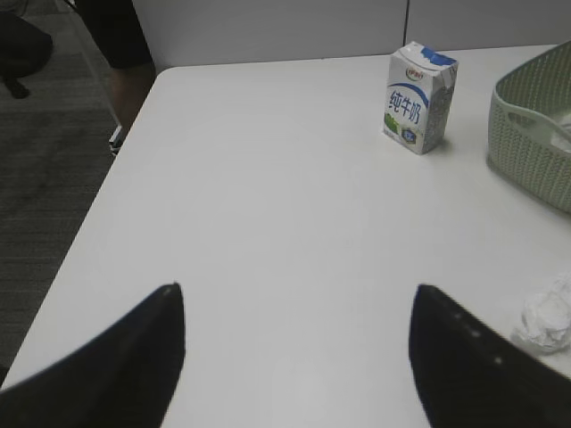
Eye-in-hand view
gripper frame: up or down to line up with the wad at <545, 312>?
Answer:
down
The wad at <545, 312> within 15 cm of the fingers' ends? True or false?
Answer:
false
